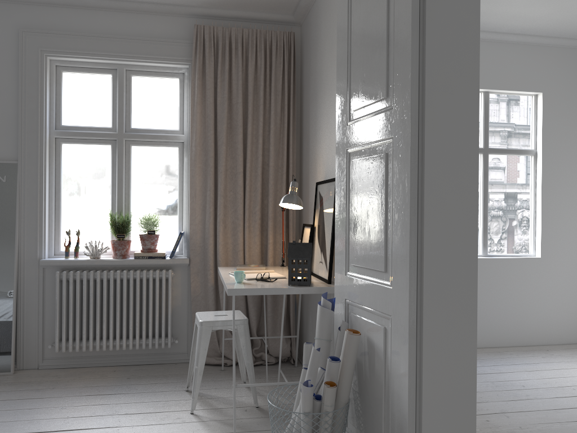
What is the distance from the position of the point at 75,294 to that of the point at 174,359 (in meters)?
0.91

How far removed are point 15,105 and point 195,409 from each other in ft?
8.47

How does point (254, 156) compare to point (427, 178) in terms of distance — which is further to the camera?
point (254, 156)

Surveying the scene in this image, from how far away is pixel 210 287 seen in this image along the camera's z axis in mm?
3854

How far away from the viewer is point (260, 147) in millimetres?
3951

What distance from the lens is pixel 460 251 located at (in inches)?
75.6

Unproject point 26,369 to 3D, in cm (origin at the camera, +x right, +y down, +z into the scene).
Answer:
(-195, 115, 372)

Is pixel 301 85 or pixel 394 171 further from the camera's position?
pixel 301 85

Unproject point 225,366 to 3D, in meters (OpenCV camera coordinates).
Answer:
(-0.49, 1.17, 3.86)

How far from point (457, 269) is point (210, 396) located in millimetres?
1987

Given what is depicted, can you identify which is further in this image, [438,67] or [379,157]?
[379,157]

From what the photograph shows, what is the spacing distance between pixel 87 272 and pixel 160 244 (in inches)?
23.6

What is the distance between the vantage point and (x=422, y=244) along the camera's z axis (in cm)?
190

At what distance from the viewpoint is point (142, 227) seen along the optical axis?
3.84m

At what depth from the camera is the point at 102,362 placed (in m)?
3.83

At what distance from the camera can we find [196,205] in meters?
3.88

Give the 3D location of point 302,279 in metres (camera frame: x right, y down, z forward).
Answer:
(0.08, 0.36, 2.77)

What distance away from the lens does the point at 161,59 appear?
3.91 meters

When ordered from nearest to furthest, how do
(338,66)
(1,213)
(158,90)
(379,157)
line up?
(379,157), (338,66), (1,213), (158,90)

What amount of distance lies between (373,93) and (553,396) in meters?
2.46

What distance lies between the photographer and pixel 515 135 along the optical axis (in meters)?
8.21

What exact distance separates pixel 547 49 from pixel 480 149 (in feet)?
3.64

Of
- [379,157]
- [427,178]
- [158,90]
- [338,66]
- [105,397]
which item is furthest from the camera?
[158,90]
